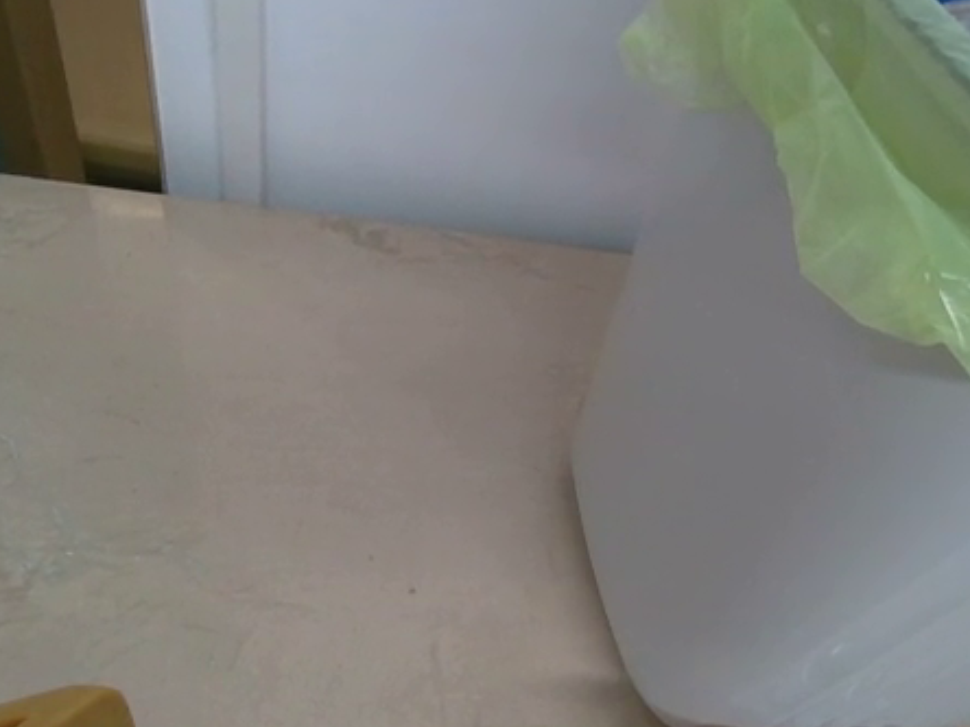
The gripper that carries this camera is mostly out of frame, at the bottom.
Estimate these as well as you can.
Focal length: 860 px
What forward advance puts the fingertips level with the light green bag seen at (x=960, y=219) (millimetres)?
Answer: I'd say 92 millimetres.
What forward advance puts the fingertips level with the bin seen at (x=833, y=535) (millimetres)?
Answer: I'd say 128 millimetres.
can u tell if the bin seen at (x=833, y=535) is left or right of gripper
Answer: Right, no doubt.
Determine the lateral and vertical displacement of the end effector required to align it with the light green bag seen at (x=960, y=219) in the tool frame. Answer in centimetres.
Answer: Go 7.7 centimetres to the right and 3.3 centimetres up.
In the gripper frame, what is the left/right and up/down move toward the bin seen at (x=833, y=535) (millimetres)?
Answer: To center the bin seen at (x=833, y=535) on the tool axis, the gripper moves 78 millimetres to the right and 64 millimetres down.
